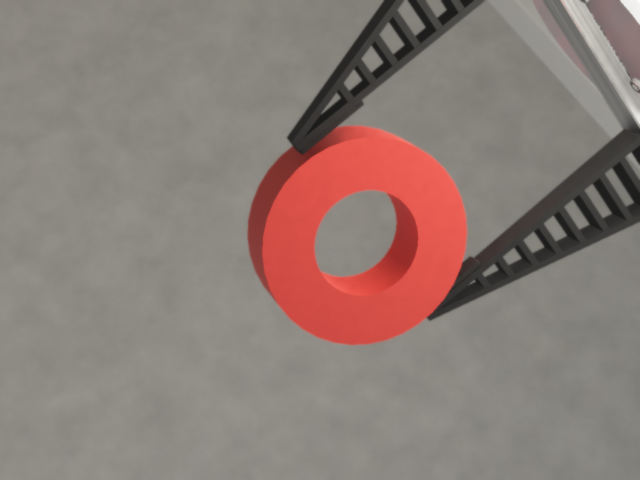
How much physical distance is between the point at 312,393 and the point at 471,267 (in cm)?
123.3

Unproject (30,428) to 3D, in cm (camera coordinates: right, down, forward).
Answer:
(-37.9, 24.7, 154.3)

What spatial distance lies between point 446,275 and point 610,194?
0.060 m

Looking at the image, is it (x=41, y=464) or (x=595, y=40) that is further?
(x=41, y=464)

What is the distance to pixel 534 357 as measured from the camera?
1615 mm

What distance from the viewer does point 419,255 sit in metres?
0.350

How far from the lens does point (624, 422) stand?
1572 millimetres

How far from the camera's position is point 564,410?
1.578 m

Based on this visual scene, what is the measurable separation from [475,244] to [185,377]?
45.8 centimetres

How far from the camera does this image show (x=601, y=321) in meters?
1.646

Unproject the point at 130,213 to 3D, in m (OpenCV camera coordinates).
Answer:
(-0.275, -0.038, 1.710)

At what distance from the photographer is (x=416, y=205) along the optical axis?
345 mm

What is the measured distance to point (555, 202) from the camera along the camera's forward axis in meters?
0.366

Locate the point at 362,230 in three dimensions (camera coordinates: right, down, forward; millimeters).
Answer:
(62, -14, 1708)

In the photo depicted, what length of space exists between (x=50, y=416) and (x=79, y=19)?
26.59 inches

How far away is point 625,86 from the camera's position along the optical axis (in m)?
0.357

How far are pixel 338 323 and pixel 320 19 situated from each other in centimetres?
160.0

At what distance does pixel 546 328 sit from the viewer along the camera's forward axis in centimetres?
163.8
